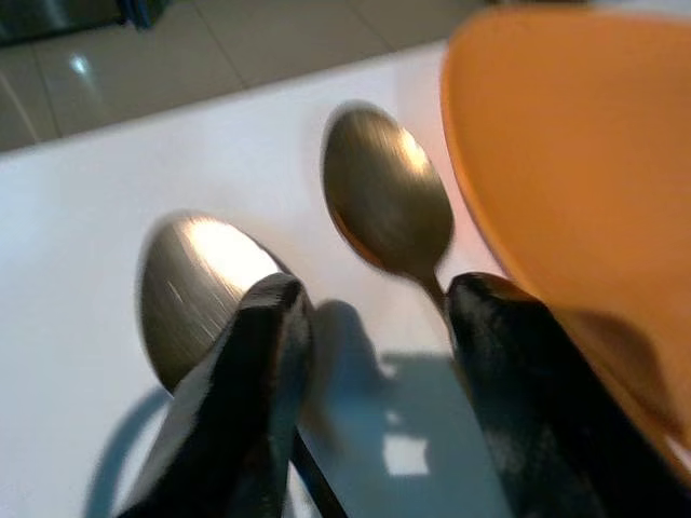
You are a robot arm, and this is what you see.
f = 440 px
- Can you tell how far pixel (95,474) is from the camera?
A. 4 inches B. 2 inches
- A. 4 inches
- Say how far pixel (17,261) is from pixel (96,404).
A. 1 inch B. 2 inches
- B. 2 inches
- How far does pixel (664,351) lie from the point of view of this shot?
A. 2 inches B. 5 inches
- B. 5 inches
